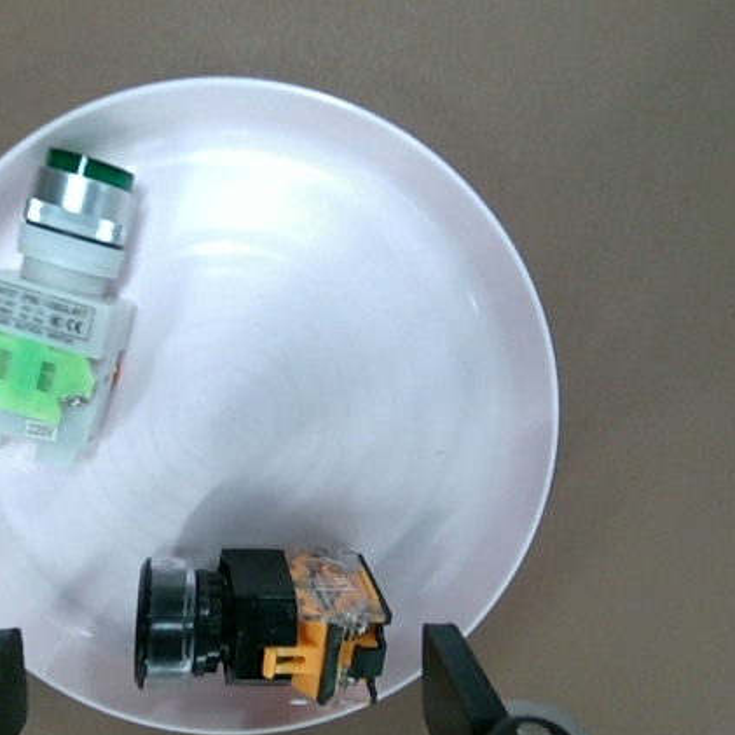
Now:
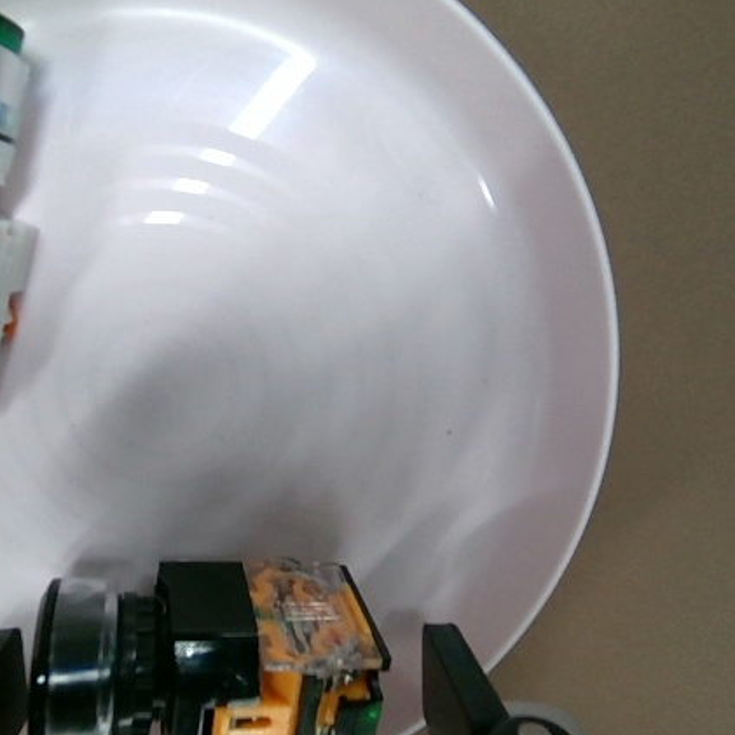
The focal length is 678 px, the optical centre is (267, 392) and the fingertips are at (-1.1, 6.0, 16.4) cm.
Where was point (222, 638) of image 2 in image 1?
[270, 600]
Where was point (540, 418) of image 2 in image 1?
[506, 443]
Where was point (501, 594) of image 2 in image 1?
[479, 575]
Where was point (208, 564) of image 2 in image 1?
[258, 551]
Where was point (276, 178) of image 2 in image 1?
[308, 267]
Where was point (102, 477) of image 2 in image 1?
[179, 486]
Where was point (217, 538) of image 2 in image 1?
[265, 531]
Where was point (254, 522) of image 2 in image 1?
[292, 520]
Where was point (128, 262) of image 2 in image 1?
[200, 328]
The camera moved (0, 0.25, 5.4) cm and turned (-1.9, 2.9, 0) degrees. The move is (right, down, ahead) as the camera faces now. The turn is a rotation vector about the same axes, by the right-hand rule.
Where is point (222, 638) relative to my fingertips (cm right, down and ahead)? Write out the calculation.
Same point in image 1: (270, 600)
Lens distortion: small
Without the rotation = (270, 600) rotated by (1.9, -2.9, 0) degrees = (236, 576)
Disparity in y = 576 − 638 = -62 px
Pixels from centre = 576 − 392 = 184 px
Depth = (focal length × move down − pixels from centre × move ahead) / disparity = (678 × 0.25 − 184 × 5.4) / (-62) = (169.5 − 993.6) / (-62) = -824.1 / (-62) = 13.3 cm
Right of the camera = (x − centre x) × depth / focal length = (222 − 267) × 13.3 / 678 = -0.9 cm
Down from the camera = (y − centre y) × depth / focal length = (638 − 392) × 13.3 / 678 = 4.8 cm
From the fingertips = (right, down, depth) − fingertips = (-0.9, 4.8, 13.3) − (-1.1, 6.0, 16.4) = (0.2, -1.2, -3.1) cm
Would the fingertips close on that exact spot? maybe
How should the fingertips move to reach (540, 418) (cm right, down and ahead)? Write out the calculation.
Same point in image 1: (506, 443)
Lens distortion: small
Without the rotation = (506, 443) rotated by (1.9, -2.9, 0) degrees = (468, 420)
Disparity in x = 468 − 540 = -72 px
Pixels from centre = 468 − 267 = 201 px
Depth = (focal length × move right − pixels from centre × move ahead) / disparity = (678 × 0 − 201 × 5.4) / (-72) = (0 − 1085.4) / (-72) = -1085.4 / (-72) = 15.1 cm
Right of the camera = (x − centre x) × depth / focal length = (540 − 267) × 15.1 / 678 = 6.1 cm
Down from the camera = (y − centre y) × depth / focal length = (418 − 392) × 15.1 / 678 = 0.6 cm
From the fingertips = (right, down, depth) − fingertips = (6.1, 0.6, 15.1) − (-1.1, 6.0, 16.4) = (7.2, -5.4, -1.3) cm
Would the fingertips close on that exact spot? no
